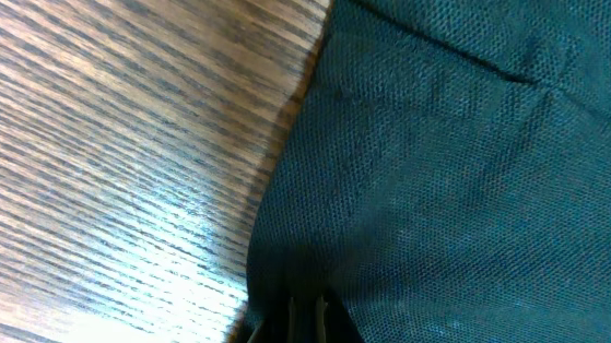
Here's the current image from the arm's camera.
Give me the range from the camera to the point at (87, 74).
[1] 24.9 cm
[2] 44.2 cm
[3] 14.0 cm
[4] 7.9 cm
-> 4
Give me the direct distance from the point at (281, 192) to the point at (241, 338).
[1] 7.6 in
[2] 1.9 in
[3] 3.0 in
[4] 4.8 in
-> 2
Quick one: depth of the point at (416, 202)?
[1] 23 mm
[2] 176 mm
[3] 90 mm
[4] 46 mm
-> 3
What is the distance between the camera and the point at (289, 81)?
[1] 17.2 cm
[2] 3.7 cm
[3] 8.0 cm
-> 3
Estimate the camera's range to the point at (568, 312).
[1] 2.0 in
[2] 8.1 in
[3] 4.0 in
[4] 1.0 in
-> 3
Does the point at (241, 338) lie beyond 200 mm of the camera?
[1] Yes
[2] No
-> 2
